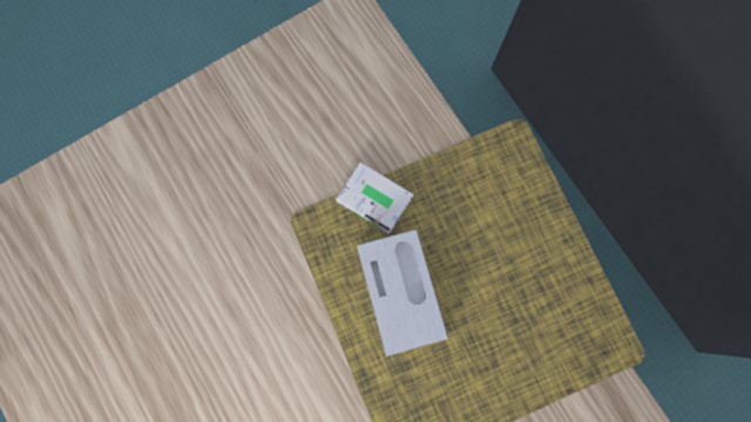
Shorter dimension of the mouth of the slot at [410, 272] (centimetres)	1.8
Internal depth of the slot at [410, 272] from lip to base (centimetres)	1.1
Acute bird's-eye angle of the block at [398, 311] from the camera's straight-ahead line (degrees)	11
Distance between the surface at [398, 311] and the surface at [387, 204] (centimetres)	11.4
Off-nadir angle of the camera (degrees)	11
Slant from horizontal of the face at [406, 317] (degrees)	0
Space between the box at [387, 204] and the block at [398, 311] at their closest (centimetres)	0.7
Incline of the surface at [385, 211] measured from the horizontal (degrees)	0
